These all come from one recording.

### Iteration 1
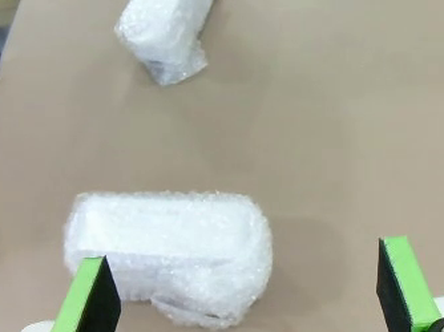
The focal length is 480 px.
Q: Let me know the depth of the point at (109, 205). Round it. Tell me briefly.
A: Depth: 36 cm.
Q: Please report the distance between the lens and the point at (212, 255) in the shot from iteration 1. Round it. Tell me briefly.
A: 33 cm, roughly.

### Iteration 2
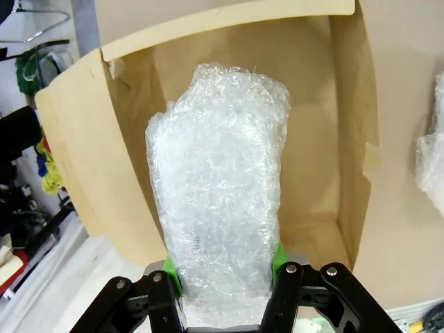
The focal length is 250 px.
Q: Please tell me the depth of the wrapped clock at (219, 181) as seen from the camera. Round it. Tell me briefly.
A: Roughly 10 cm from the viewpoint.
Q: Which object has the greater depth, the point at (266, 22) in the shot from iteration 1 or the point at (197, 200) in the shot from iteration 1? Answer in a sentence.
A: The point at (266, 22) in the shot from iteration 1 sits farther back.
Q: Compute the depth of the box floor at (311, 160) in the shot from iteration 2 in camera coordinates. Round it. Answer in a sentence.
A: The camera is 26 cm from the box floor at (311, 160) in the shot from iteration 2.

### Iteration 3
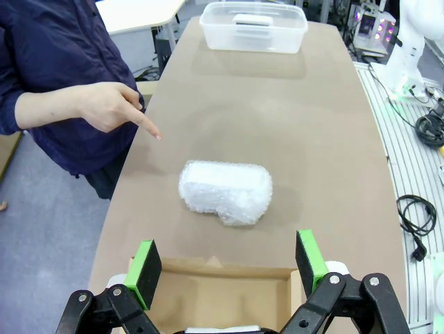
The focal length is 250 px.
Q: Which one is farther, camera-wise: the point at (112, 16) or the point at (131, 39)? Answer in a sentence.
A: The point at (131, 39) sits farther back.
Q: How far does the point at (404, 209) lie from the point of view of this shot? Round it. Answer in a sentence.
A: That's 57 cm.
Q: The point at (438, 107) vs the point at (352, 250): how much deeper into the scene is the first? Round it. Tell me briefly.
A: 33 cm.

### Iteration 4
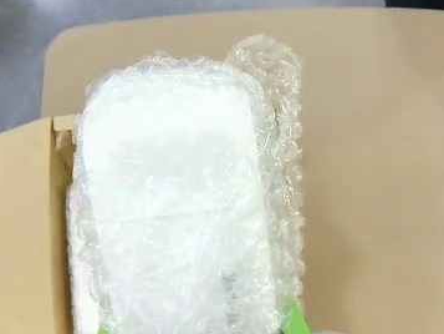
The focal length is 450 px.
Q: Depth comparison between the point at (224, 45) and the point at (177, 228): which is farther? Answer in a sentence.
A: The farther one is the point at (224, 45).

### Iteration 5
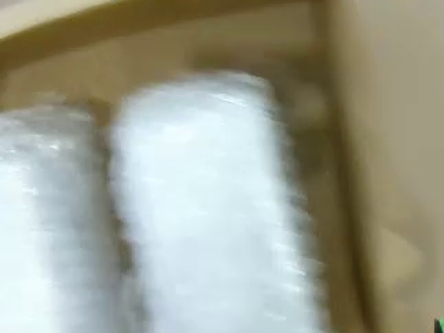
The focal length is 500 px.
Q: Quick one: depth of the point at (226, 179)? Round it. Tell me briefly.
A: Approximately 17 cm.

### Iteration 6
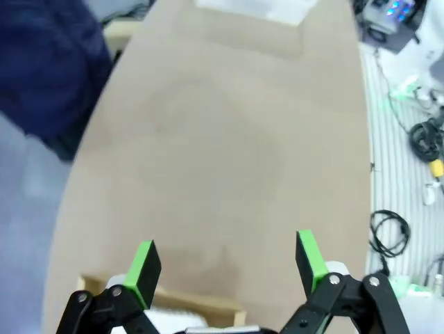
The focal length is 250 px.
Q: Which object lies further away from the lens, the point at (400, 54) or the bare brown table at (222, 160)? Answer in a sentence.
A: The point at (400, 54) sits farther back.
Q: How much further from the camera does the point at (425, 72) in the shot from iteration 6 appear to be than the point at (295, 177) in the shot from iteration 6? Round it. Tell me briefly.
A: Around 18 cm, I think.
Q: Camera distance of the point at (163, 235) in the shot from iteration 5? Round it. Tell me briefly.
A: Close to 18 cm.
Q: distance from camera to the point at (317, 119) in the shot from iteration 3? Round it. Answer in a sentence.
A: It's 58 cm away.
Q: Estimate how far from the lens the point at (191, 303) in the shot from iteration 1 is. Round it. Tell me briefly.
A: Maybe 33 cm.
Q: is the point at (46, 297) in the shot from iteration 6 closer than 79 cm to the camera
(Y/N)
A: Y
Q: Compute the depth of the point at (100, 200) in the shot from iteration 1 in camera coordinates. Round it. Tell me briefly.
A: Estimated at 36 cm.
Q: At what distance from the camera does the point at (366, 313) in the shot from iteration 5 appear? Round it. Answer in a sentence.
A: Its depth is about 24 cm.
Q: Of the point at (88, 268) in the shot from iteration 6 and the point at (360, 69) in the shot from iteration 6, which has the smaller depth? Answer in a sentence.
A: The nearer one is the point at (88, 268) in the shot from iteration 6.
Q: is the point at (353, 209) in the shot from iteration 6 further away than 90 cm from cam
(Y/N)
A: N
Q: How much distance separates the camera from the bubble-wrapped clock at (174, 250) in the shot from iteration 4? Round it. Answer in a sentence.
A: It's roughly 11 cm from the lens.
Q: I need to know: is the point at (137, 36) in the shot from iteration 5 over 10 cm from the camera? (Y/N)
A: Y
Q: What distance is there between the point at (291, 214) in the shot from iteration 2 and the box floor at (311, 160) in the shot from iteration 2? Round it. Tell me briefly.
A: Around 8 cm.
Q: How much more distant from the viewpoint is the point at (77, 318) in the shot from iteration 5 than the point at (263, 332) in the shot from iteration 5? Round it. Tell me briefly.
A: Close to 3 cm.
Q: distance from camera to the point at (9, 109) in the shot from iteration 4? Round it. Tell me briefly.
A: Roughly 148 cm.
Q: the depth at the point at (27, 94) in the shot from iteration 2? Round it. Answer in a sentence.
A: I'd say 109 cm.
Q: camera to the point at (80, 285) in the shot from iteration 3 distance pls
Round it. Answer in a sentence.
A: That's 123 cm.
